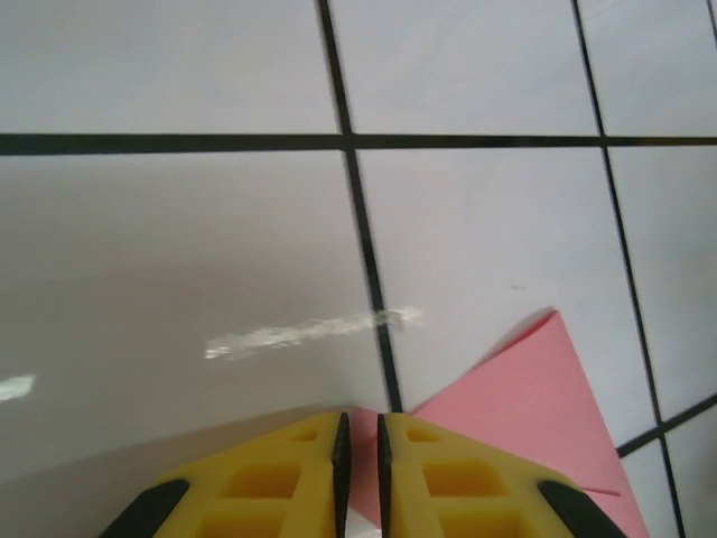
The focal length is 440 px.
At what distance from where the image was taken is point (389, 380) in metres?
0.104

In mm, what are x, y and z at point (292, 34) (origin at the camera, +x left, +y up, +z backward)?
(15, 55, -102)

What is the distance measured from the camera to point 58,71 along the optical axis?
80 mm

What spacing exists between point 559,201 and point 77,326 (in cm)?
13.2

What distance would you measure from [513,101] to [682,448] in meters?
0.132

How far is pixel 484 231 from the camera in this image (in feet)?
0.401

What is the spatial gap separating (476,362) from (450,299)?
0.018 meters

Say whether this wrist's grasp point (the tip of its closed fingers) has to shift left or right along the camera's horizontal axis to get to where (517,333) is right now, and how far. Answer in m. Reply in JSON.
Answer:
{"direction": "right", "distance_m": 0.043}

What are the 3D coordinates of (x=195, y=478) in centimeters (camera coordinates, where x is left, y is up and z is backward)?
(2.4, -3.1, -6.6)

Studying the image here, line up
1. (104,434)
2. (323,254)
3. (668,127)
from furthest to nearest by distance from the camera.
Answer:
(668,127) > (323,254) > (104,434)

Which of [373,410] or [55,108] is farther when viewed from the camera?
[373,410]

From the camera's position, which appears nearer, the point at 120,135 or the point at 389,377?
the point at 120,135

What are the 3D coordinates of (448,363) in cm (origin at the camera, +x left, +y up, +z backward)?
(-2.3, -2.3, -11.2)

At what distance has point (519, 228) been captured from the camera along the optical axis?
0.421ft

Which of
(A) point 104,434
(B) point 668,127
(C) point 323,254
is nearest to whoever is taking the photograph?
(A) point 104,434

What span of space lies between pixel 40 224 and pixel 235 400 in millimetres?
47

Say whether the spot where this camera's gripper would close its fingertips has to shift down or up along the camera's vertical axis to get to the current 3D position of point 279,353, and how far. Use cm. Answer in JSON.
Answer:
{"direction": "up", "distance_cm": 1.7}

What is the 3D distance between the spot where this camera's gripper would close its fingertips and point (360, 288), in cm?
3.2

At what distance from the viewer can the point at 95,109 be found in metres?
0.082

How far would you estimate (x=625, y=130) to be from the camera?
0.159 meters

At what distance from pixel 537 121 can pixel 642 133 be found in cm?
5.7

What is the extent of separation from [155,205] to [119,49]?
0.102 ft

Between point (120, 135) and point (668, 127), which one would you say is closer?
point (120, 135)

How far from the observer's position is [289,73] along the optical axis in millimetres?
101

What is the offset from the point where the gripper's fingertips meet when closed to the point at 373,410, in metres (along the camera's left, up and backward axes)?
(-0.003, 0.003, -0.007)

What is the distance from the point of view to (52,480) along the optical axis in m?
0.073

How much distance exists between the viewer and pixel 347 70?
0.108 m
